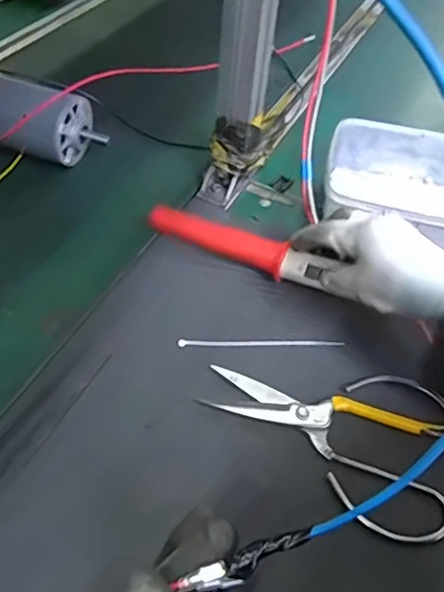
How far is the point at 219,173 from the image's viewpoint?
63.5cm

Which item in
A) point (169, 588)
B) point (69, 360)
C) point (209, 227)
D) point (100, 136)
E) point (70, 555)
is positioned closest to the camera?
point (169, 588)

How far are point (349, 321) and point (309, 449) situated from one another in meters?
0.14

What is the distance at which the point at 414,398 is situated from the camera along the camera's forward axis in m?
0.48

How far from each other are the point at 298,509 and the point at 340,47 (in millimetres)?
768

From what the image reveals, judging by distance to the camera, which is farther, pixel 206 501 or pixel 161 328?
pixel 161 328

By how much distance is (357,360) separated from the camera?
50.4 cm

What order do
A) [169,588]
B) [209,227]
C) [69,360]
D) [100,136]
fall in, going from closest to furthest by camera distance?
[169,588]
[69,360]
[209,227]
[100,136]

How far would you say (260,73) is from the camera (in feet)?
1.80

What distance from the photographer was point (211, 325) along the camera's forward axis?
520 millimetres

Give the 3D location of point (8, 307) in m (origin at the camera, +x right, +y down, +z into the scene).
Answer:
(-0.200, 0.011, 0.519)

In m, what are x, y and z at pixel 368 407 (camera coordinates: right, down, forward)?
(0.119, 0.091, 0.465)

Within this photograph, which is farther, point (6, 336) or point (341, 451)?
point (6, 336)

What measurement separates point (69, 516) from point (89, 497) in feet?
0.06

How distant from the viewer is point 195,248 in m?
0.57

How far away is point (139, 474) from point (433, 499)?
218 millimetres

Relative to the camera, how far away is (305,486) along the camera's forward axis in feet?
1.38

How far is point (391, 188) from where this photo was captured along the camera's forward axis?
2.220 ft

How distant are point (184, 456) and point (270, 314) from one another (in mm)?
167

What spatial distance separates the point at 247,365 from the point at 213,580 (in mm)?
214

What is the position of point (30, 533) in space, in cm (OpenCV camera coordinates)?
(-13.1, 16.3, 38.3)

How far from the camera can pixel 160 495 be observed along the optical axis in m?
0.40

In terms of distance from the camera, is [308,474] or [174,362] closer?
[308,474]
